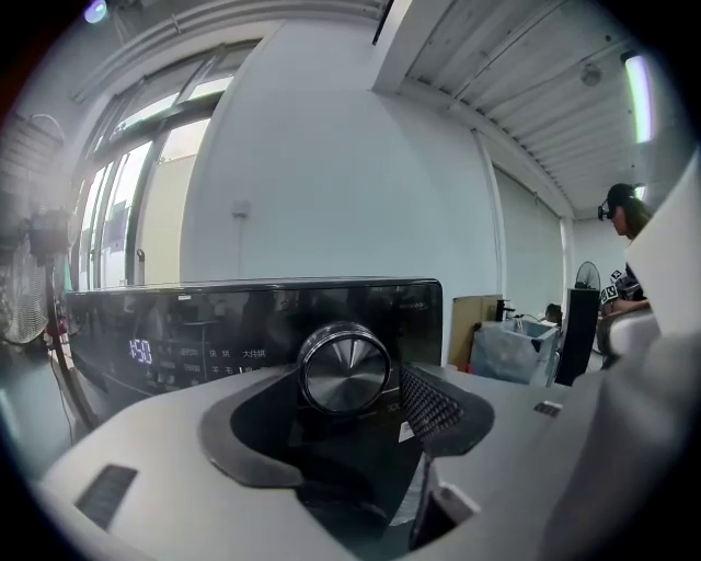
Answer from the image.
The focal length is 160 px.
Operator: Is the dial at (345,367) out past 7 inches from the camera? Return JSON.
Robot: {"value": false}
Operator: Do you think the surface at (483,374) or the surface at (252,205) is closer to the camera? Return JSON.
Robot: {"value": "surface at (252,205)"}
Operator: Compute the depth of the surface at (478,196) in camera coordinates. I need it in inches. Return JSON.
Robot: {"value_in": 43.9}
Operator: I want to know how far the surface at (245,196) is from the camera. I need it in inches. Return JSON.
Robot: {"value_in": 29.3}
